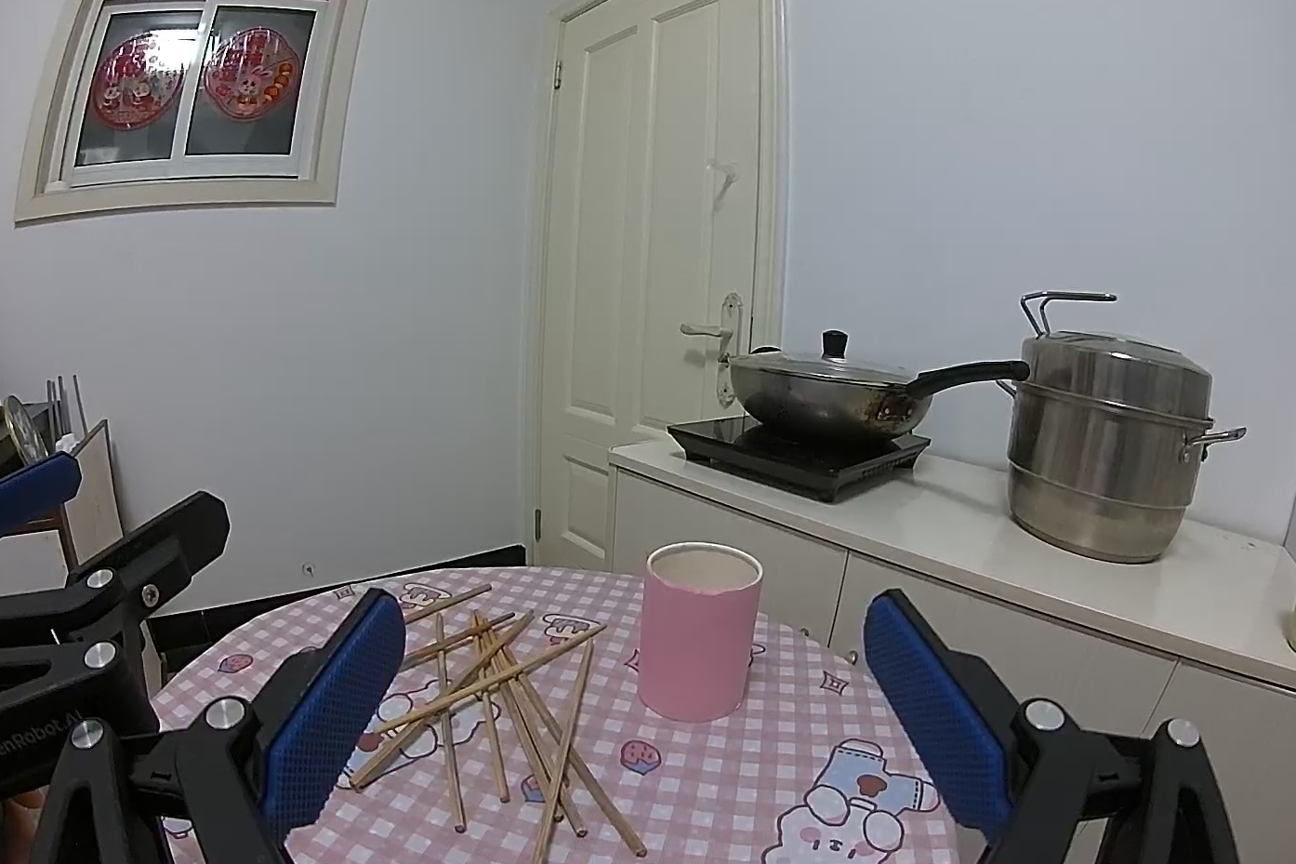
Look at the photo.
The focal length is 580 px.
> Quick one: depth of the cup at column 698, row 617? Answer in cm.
35.0 cm
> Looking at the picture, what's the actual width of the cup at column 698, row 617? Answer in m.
0.076 m
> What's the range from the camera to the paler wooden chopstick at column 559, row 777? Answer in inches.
11.6 in
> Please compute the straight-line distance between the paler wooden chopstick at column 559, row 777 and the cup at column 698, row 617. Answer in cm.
13.4 cm
